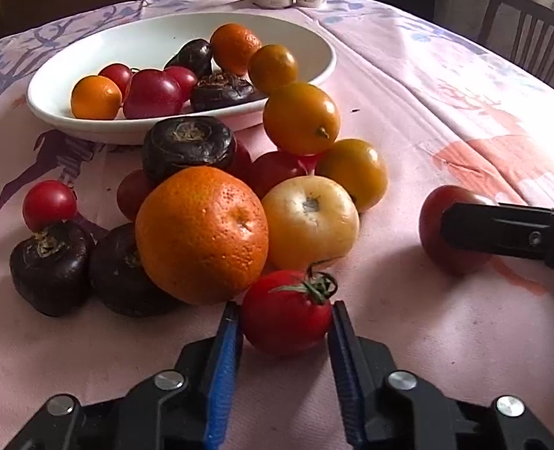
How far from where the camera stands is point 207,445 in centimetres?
6.4

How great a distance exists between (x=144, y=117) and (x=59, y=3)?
3.896ft

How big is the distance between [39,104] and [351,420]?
260 millimetres

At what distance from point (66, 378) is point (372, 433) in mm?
113

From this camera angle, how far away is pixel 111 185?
196 millimetres

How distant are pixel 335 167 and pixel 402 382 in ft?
0.360

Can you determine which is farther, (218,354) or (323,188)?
(323,188)

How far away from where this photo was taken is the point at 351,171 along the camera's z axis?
0.162m

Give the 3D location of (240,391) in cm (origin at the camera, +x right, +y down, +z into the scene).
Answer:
(-1.3, 5.7, 11.5)

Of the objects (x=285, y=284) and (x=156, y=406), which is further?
(x=285, y=284)

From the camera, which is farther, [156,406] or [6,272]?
[6,272]

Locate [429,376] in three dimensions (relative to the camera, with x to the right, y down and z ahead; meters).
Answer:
(0.055, 0.056, 0.116)

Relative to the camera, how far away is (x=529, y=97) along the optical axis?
1.051 ft

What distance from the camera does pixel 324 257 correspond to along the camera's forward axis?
0.462 feet

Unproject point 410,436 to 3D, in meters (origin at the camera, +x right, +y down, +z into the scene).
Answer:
(0.027, 0.043, 0.061)

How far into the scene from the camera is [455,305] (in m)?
0.138

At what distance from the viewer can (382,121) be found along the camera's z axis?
0.836 feet

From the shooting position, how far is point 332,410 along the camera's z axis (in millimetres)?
109

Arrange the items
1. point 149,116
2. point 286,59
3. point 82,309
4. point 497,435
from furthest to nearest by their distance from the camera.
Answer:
point 286,59, point 149,116, point 82,309, point 497,435

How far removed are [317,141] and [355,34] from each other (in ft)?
1.120

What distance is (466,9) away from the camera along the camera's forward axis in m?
1.272

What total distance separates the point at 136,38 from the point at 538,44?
94.7 centimetres

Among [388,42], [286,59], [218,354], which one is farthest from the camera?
[388,42]
